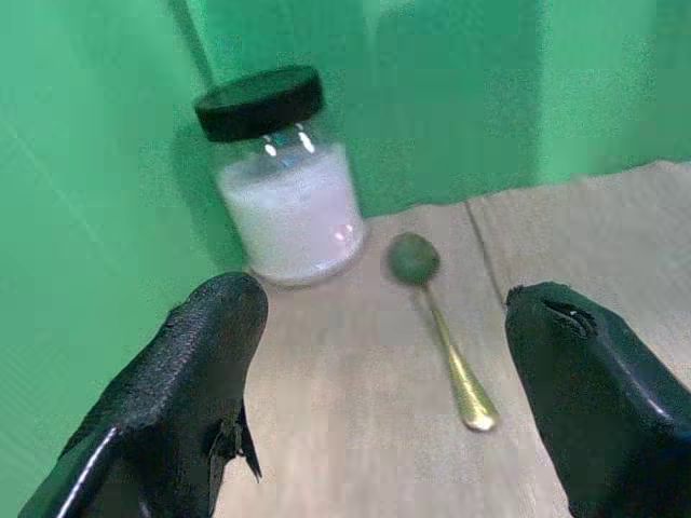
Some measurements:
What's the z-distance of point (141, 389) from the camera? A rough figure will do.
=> I'd say 62 millimeters.
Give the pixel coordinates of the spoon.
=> (441, 326)
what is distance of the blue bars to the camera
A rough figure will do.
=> I can't see the blue bars here.
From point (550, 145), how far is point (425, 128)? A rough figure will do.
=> 113 millimeters or so.
